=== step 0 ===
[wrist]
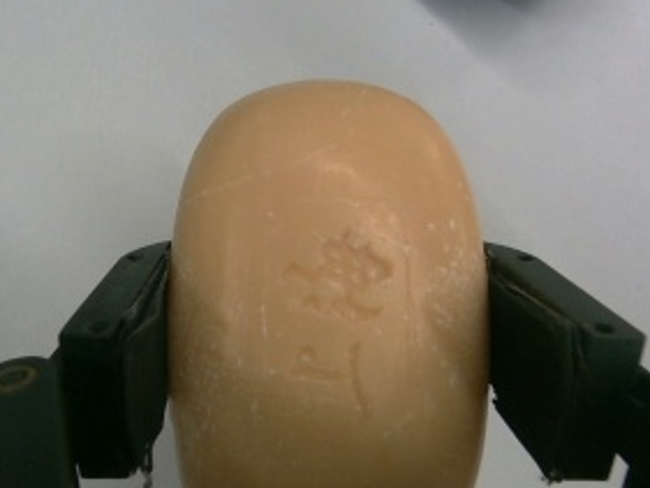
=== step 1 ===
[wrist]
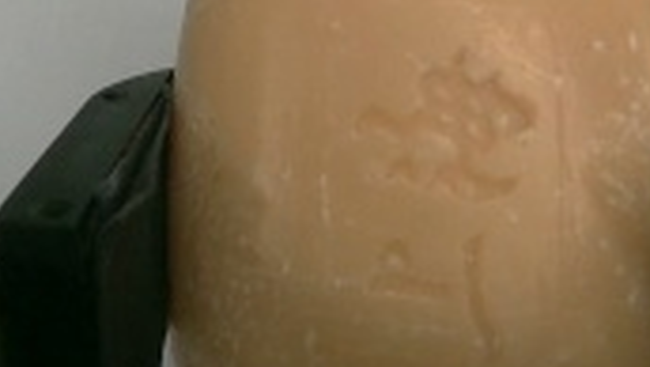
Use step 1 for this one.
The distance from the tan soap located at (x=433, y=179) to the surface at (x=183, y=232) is 0.027 metres.
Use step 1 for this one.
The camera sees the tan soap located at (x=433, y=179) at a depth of 0.075 metres.
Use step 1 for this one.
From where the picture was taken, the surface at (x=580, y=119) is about 0.077 metres away.
